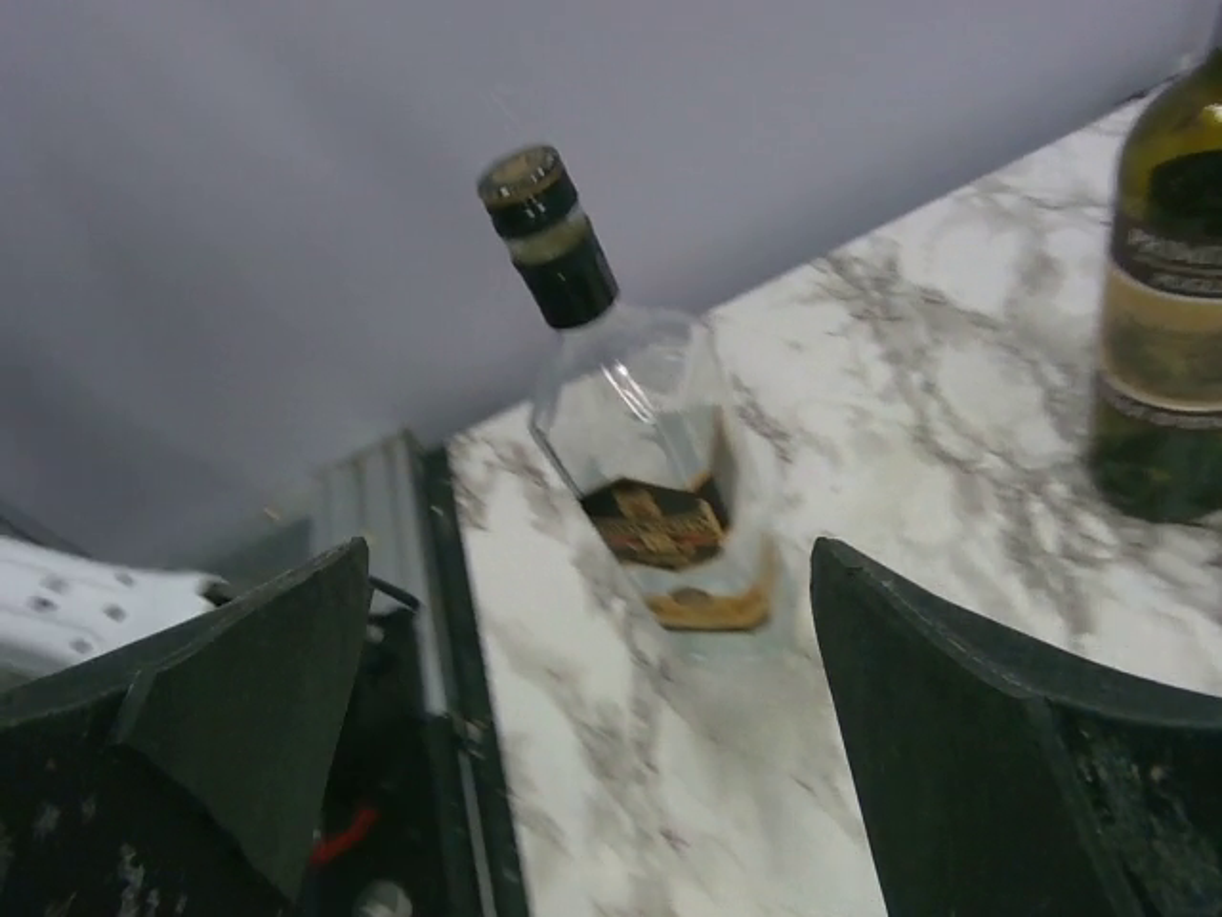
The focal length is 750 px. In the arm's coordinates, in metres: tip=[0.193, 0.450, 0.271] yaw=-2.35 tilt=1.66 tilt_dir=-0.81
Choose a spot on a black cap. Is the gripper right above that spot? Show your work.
Black cap: pixel (527, 191)
Where the gripper would land: (809, 911)
Gap right in the picture: about -0.013 m
Gap up in the picture: about 0.124 m
Picture right, in the arm's axes = (cos(yaw), sin(yaw)) = (cos(-2.35), sin(-2.35)) = (-0.703, -0.711)
Picture up, in the arm's axes = (-sin(yaw), cos(yaw)) = (0.711, -0.703)
Move = gap right * picture right + gap up * picture up = -0.013 * (-0.703, -0.711) + 0.124 * (0.711, -0.703) = (0.097, -0.078) m
Target = tip + move = (0.193, 0.450) + (0.097, -0.078) = (0.290, 0.372) m
Length of the move = sqrt(0.097^2 + (-0.078)^2) = 0.124 m
Lined up (within 0.02 m)? 0.124 >= 0.02, so no
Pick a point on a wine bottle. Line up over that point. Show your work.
Wine bottle: pixel (634, 425)
Where the gripper would land: (809, 911)
Gap right in the picture: about -0.009 m
Gap up in the picture: about 0.108 m
Picture right, in the arm's axes = (cos(yaw), sin(yaw)) = (cos(-2.35), sin(-2.35)) = (-0.703, -0.711)
Picture up, in the arm's axes = (-sin(yaw), cos(yaw)) = (0.711, -0.703)
Move = gap right * picture right + gap up * picture up = -0.009 * (-0.703, -0.711) + 0.108 * (0.711, -0.703) = (0.083, -0.070) m
Target = tip + move = (0.193, 0.450) + (0.083, -0.070) = (0.276, 0.380) m
Length of the move = sqrt(0.083^2 + (-0.070)^2) = 0.109 m
Lined up before the move (within 0.02 m)? 0.109 >= 0.02, so no
